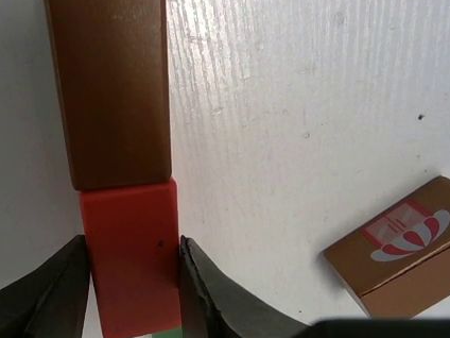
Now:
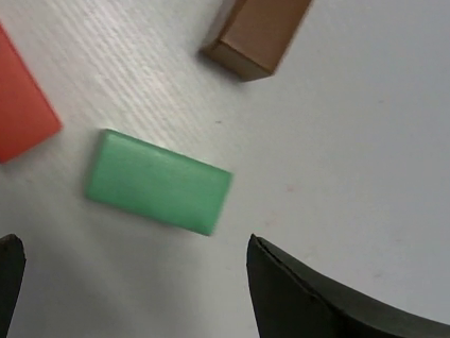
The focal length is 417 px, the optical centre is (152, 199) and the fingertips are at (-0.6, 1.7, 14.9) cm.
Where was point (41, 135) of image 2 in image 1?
[158, 328]
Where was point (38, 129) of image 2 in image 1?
[158, 323]
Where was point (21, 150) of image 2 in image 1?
[132, 335]
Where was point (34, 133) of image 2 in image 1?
[152, 325]
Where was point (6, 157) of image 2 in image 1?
out of view
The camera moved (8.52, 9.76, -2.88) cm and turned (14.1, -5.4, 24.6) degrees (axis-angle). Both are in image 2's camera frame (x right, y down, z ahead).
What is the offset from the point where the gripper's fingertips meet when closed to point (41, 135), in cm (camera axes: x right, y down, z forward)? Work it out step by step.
In image 1: (158, 328)
Lens distortion: small
Corrected for the turn = (158, 328) rotated by (-14.1, 5.4, -24.6) degrees = (283, 426)
Disparity in y = 426 - 135 = 291 px
Pixels from centre = 426 - 199 = 227 px
Depth = (focal length × move down - pixels from centre × move ahead) / disparity = (417 × 9.76 - 227 × (-2.88)) / 291 = (4069.92 - (-653.76)) / 291 = 4723.68 / 291 = 16.2 cm
Right of the camera = (x - centre x) × depth / focal length = (41 - 152) × 16.2 / 417 = -4.3 cm
Down from the camera = (y - centre y) × depth / focal length = (135 - 199) × 16.2 / 417 = -2.5 cm
From the fingertips = (right, down, depth) - fingertips = (-4.3, -2.5, 16.2) - (-0.6, 1.7, 14.9) = (-3.7, -4.2, 1.3) cm
If I closed now, would that point be between the fingertips? no
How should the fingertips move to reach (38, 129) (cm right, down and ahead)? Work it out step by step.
In image 1: (158, 323)
Lens distortion: small
Corrected for the turn = (158, 323) rotated by (-14.1, 5.4, -24.6) degrees = (280, 420)
Disparity in y = 420 - 129 = 291 px
Pixels from centre = 420 - 199 = 221 px
Depth = (focal length × move down - pixels from centre × move ahead) / disparity = (417 × 9.76 - 221 × (-2.88)) / 291 = (4069.92 - (-636.48)) / 291 = 4706.4 / 291 = 16.2 cm
Right of the camera = (x - centre x) × depth / focal length = (38 - 152) × 16.2 / 417 = -4.4 cm
Down from the camera = (y - centre y) × depth / focal length = (129 - 199) × 16.2 / 417 = -2.7 cm
From the fingertips = (right, down, depth) - fingertips = (-4.4, -2.7, 16.2) - (-0.6, 1.7, 14.9) = (-3.8, -4.4, 1.3) cm
If I closed now, would that point be between the fingertips? no
